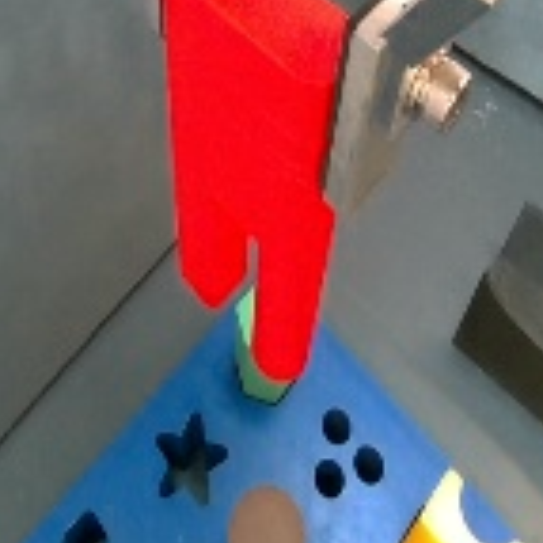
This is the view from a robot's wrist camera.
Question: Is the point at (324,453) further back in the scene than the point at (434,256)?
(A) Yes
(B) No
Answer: B

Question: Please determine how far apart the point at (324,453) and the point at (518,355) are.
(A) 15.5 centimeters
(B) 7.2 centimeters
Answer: A

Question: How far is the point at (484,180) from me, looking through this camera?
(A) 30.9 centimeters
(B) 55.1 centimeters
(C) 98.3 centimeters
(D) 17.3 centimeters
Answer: B

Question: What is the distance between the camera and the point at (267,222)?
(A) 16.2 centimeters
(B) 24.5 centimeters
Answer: A

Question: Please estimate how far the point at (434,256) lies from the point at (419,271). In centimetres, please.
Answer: 1.9 centimeters

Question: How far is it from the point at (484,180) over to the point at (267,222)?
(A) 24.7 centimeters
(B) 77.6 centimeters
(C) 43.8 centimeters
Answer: C

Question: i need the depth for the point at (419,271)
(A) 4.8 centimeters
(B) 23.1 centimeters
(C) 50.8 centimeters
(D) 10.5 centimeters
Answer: C

